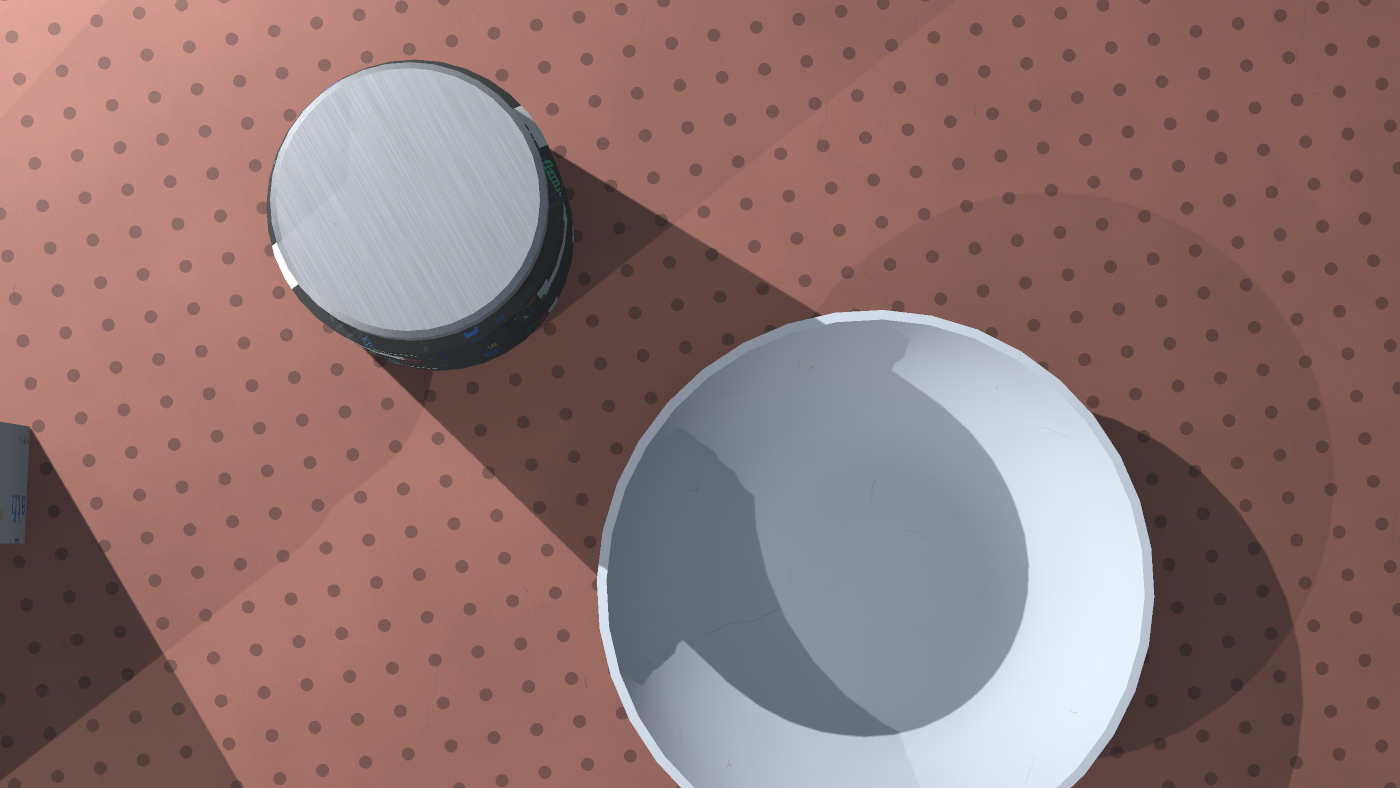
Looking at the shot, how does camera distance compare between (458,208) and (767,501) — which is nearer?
(458,208)

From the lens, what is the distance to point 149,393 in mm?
1045

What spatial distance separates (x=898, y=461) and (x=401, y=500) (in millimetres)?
161

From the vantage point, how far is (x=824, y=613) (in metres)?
1.039

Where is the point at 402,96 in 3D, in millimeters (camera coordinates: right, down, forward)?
(-85, -85, 929)

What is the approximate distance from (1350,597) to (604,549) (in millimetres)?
242

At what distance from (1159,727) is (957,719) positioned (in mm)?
66

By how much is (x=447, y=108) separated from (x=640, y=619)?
187 mm

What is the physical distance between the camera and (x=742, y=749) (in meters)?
1.026

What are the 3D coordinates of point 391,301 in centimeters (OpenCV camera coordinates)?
(-8.8, -2.6, 92.6)

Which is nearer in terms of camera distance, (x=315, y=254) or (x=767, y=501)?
(x=315, y=254)

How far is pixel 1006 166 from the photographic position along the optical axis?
1049 millimetres

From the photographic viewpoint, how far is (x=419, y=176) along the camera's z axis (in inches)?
36.52

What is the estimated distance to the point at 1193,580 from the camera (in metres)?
1.043

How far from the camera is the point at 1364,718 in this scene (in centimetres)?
104.1

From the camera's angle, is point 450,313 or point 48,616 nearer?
point 450,313

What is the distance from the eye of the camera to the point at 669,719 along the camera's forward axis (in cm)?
101.7

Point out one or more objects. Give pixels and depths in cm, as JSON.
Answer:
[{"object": "bowl", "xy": [875, 566], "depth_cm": 103.9}]
